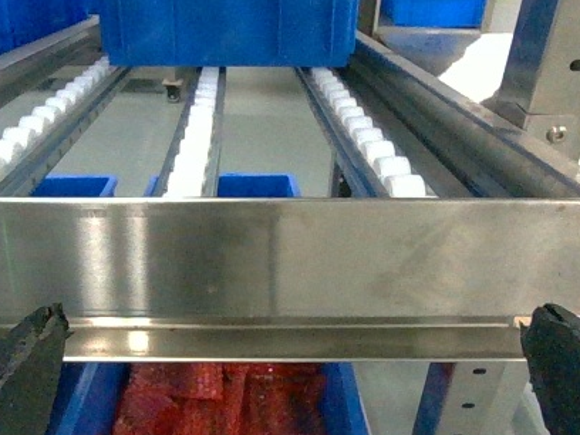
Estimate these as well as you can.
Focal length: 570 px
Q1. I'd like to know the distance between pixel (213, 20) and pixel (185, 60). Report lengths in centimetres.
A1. 6.4 cm.

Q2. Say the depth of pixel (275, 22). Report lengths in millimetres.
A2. 711 mm.

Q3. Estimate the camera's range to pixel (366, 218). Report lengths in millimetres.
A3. 285 mm.

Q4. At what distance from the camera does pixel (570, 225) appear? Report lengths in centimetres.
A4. 29.3 cm.

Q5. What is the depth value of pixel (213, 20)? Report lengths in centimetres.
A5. 70.7 cm.

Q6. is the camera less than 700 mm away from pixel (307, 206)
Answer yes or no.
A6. Yes.

